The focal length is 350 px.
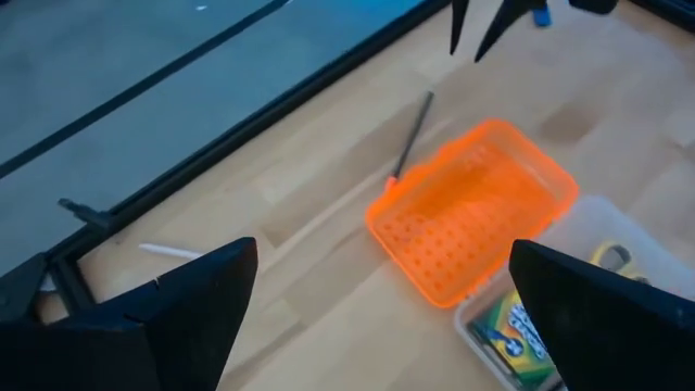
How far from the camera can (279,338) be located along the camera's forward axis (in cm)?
36.8

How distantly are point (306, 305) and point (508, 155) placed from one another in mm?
305

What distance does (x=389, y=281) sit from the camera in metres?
0.39

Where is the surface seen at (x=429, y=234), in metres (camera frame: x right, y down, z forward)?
(0.090, 0.040, 0.403)

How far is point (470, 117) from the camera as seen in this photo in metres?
0.47

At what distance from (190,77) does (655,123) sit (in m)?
1.68

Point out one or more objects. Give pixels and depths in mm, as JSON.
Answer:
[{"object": "thin white stick", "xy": [169, 250], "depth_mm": 408}]

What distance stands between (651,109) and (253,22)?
1740 mm

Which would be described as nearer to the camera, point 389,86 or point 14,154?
point 389,86

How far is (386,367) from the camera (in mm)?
351

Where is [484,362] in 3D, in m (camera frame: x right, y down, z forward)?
(0.125, 0.152, 0.324)

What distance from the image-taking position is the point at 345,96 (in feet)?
1.63

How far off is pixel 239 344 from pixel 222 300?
319 millimetres

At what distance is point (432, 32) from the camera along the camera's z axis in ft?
1.78

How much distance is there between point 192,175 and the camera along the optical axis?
448mm

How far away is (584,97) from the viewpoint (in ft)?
1.57

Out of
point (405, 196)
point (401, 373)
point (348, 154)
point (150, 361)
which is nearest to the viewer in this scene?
point (150, 361)

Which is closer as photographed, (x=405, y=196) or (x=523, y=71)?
(x=405, y=196)
